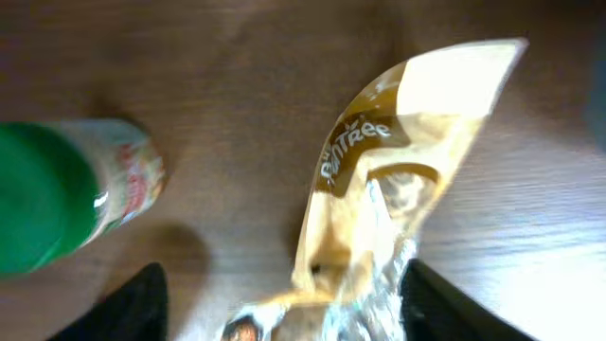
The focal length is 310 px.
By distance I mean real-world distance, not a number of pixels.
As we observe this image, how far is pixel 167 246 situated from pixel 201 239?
0.027 meters

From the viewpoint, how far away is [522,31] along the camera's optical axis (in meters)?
0.172

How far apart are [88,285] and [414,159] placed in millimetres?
252

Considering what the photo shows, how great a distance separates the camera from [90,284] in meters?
0.233

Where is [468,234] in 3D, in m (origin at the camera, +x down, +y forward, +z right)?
(0.041, 0.197, 0.106)

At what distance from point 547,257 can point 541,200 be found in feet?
0.127

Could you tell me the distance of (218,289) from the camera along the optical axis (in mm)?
222

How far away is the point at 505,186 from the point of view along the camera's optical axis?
0.620ft

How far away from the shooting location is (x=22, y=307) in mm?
243

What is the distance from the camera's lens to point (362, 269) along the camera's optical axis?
0.158 meters

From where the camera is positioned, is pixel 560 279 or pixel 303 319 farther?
pixel 560 279

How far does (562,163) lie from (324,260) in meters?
0.156

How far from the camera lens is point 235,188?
0.206m

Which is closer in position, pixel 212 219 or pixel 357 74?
pixel 357 74

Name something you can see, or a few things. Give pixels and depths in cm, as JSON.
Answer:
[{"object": "crinkled tan foil pouch", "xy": [380, 189], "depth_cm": 14.6}, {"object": "green-capped round jar", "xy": [65, 198], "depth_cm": 12.9}]

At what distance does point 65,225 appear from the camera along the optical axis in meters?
0.131

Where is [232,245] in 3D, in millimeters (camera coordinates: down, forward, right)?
(52, 214, -50)

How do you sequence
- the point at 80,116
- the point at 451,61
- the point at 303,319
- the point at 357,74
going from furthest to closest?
the point at 80,116, the point at 357,74, the point at 303,319, the point at 451,61
